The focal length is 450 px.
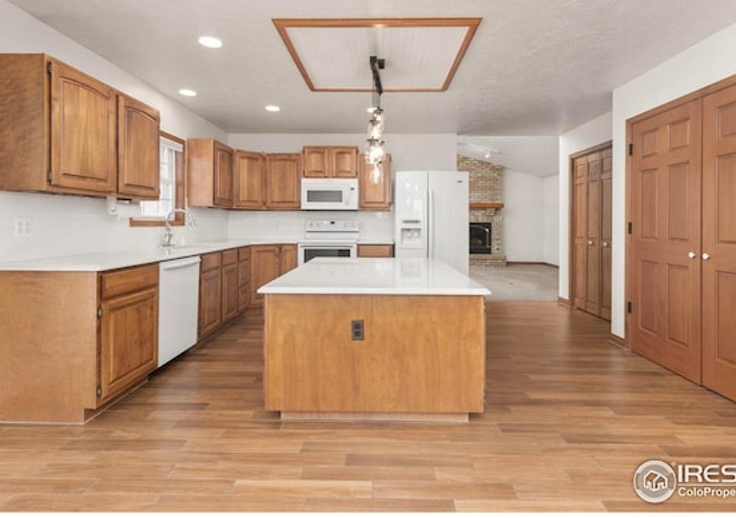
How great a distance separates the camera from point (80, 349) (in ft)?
8.27

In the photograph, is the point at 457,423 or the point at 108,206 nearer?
the point at 457,423

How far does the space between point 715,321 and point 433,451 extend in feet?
7.29

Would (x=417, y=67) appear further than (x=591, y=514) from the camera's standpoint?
Yes

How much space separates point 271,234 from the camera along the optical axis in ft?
20.9

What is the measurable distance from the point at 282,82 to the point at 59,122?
197 centimetres

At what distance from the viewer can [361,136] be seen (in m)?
6.18

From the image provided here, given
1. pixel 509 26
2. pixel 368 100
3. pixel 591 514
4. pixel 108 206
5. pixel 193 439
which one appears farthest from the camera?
pixel 368 100

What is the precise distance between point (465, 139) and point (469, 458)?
9.20 meters

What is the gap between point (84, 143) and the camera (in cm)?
273

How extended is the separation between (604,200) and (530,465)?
3.97 metres

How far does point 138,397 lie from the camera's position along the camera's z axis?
294 centimetres

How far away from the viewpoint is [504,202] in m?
12.5

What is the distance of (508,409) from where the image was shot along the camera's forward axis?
274cm

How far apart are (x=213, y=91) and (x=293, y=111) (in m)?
0.97

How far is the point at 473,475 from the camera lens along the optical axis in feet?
6.60

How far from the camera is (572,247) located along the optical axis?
5.97 meters

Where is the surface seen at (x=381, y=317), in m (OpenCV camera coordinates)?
(0.07, 0.31, 2.44)

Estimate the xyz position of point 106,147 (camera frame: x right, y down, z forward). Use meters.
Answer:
(-1.72, -0.74, 2.94)

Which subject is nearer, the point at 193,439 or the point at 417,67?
the point at 193,439

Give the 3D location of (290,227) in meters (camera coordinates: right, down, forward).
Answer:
(-1.10, -0.45, 6.38)

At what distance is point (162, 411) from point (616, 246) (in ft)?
13.2

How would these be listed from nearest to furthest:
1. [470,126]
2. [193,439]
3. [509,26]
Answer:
[193,439], [509,26], [470,126]
